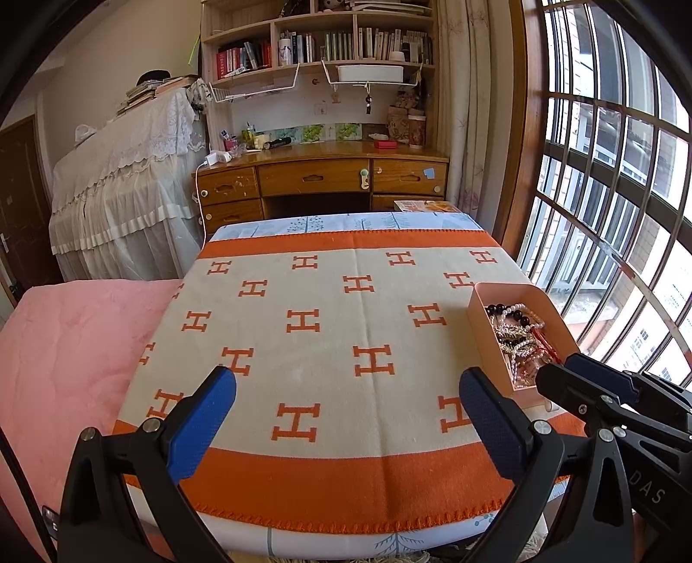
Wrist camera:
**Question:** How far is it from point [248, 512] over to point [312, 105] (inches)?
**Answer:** The distance separating point [248, 512] and point [312, 105] is roughly 67.6 inches.

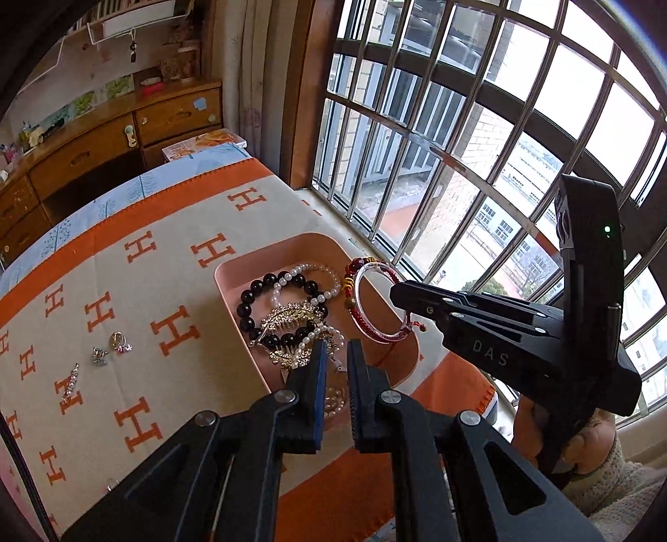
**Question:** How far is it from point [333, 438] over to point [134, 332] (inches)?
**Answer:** The distance separating point [333, 438] and point [134, 332] is roughly 9.1 inches.

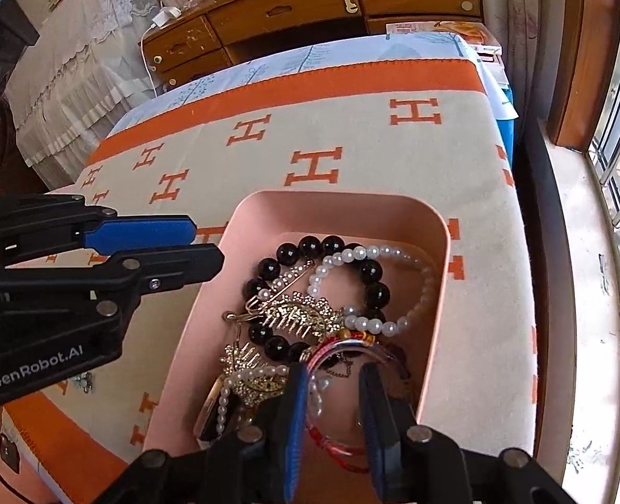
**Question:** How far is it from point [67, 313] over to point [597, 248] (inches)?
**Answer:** The distance separating point [67, 313] and point [597, 248] is roughly 30.0 inches.

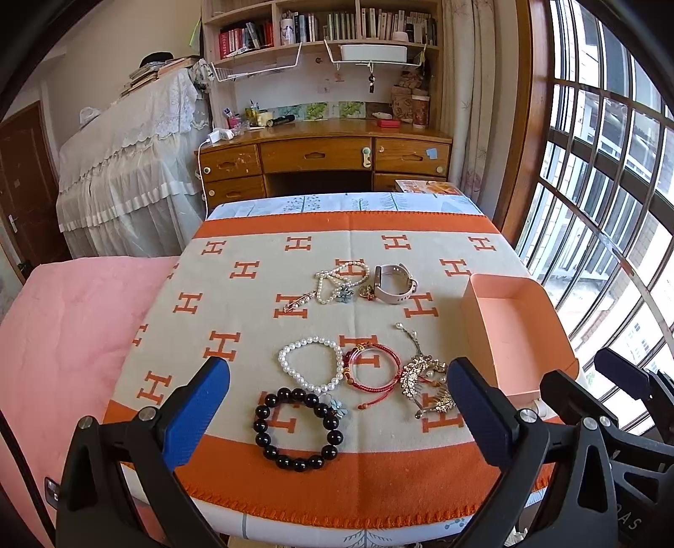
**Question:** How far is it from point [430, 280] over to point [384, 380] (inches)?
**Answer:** The distance separating point [430, 280] and point [384, 380] is roughly 7.1 inches.

